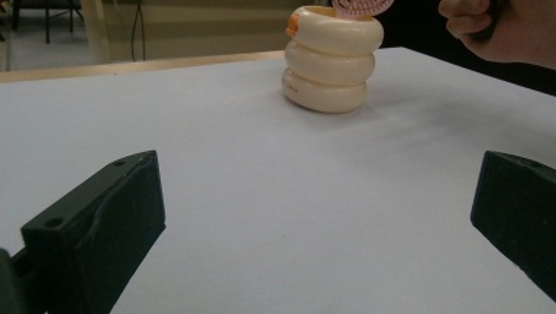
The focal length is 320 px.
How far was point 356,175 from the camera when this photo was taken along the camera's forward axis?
262mm

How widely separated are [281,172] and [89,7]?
5.384ft

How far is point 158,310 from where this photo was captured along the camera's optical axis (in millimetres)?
150

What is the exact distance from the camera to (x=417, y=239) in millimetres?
207

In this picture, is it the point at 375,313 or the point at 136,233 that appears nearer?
the point at 136,233

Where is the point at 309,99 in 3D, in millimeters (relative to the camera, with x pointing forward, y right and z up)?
(344, 34, 64)

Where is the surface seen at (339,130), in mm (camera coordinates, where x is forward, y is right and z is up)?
(327, 64, 27)

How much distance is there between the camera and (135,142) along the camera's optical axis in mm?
266

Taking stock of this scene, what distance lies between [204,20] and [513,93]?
1381 millimetres

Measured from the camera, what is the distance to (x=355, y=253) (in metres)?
0.191

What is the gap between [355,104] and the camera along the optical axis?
0.354 meters

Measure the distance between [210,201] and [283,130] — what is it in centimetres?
12.3

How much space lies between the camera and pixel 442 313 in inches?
6.44

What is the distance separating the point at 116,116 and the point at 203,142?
0.307 ft

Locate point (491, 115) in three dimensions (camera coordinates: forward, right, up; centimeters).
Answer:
(41.5, 28.8, 5.7)

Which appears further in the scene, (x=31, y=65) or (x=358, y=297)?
(x=31, y=65)

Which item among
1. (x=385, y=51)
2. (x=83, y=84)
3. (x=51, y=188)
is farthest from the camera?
(x=385, y=51)

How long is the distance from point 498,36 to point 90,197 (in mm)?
384

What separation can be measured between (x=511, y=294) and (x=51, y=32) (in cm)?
358.9

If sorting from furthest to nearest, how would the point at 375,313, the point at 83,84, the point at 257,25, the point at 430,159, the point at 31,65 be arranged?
the point at 31,65, the point at 257,25, the point at 83,84, the point at 430,159, the point at 375,313

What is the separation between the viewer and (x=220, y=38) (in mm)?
1610

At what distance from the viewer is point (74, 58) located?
7.588ft

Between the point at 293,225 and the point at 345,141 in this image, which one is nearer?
the point at 293,225
